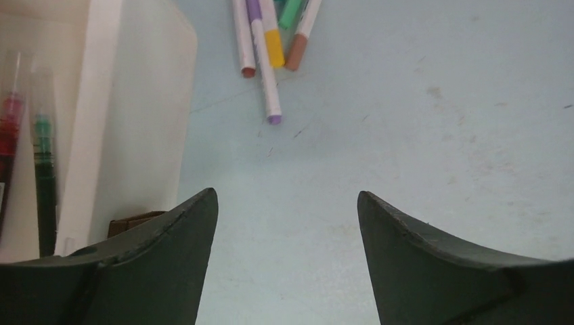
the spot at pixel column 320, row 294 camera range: 26.0 centimeters
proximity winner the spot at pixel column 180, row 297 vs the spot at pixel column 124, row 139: The spot at pixel column 180, row 297
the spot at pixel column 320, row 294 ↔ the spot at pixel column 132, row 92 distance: 22.1 centimeters
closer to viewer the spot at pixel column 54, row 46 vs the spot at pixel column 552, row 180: The spot at pixel column 54, row 46
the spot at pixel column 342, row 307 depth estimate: 25.8 centimeters
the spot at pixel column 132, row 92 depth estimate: 13.1 centimeters
